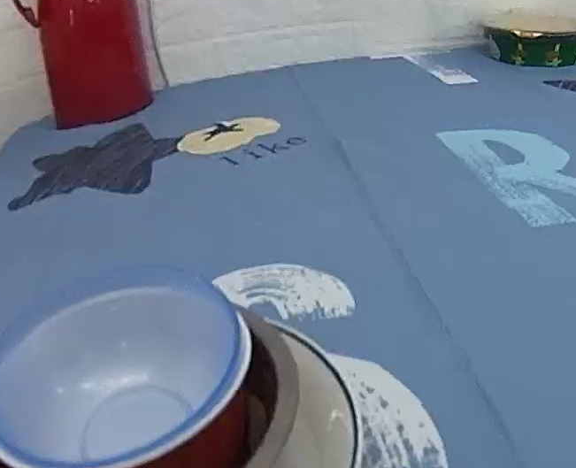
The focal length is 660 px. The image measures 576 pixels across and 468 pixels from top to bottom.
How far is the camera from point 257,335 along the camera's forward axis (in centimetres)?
25.1

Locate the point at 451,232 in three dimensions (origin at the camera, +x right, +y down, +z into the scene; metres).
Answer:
(0.107, -0.002, 0.426)

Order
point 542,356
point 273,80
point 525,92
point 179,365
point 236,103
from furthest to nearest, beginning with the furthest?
point 273,80, point 236,103, point 525,92, point 542,356, point 179,365

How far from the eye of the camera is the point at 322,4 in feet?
2.943

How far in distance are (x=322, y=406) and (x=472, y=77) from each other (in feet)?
2.066

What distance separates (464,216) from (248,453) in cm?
27.7

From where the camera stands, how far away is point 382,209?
0.466 metres

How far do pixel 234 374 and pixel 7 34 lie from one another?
32.59 inches

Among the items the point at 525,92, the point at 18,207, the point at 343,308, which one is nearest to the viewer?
the point at 343,308

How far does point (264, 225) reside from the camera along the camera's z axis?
0.470 metres

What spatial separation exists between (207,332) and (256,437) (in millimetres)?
44

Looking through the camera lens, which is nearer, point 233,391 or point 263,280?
point 233,391

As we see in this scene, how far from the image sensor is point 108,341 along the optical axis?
25.6cm

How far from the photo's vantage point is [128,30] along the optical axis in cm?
80.4

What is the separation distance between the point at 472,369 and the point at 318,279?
0.123 meters

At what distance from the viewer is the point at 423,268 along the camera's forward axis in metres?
0.388

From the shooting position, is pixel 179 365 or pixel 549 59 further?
pixel 549 59

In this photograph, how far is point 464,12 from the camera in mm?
916

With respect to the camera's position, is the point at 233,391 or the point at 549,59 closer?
the point at 233,391

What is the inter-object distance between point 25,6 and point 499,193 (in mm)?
686

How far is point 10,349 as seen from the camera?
246 millimetres

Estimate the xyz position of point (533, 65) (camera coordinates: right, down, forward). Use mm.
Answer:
(311, -230, 808)

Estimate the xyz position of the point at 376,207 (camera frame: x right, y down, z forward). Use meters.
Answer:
(0.063, -0.019, 0.471)
